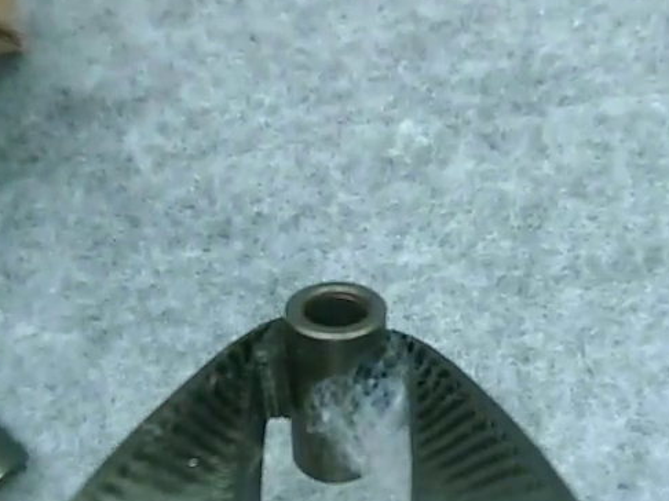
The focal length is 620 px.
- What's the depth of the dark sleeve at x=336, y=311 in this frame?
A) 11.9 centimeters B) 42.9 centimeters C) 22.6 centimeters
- A
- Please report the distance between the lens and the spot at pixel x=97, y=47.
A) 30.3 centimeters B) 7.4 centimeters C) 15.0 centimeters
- C
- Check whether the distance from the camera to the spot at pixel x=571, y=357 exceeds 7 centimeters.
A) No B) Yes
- B
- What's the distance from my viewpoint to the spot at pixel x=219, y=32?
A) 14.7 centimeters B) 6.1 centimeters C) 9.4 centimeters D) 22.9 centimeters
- A
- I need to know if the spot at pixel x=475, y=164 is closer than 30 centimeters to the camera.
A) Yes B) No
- A
